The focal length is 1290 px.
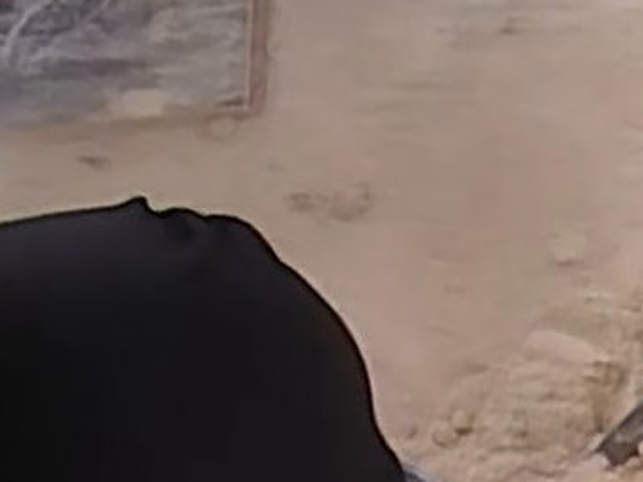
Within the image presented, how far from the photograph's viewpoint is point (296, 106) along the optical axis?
0.998 metres

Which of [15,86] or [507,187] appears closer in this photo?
[507,187]

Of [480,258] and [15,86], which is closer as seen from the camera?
[480,258]

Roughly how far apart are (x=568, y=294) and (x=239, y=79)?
313 mm

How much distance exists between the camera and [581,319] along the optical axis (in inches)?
32.09

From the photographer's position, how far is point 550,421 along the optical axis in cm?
77.8

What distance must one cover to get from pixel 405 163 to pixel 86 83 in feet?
0.838

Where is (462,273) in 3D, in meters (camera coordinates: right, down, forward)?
(0.097, 0.022, 0.891)

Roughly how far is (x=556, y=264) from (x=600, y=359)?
94 millimetres

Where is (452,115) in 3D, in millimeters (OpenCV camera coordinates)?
(99, -95, 978)

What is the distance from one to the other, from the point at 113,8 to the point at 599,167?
1.367 ft

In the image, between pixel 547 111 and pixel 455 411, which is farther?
pixel 547 111

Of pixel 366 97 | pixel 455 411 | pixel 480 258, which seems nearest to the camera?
pixel 455 411

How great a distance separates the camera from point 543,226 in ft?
2.935

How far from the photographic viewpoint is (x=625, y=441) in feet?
2.443

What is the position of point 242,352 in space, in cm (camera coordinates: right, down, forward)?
(-2.3, 3.2, 38.8)

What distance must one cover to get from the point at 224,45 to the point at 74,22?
0.450 feet

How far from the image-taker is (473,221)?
0.913 m

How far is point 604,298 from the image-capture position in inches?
33.07

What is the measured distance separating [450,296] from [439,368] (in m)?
0.066

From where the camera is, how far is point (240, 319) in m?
0.389

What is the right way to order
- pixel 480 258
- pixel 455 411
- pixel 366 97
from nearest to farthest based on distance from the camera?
pixel 455 411
pixel 480 258
pixel 366 97

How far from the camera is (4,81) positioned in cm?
103.8
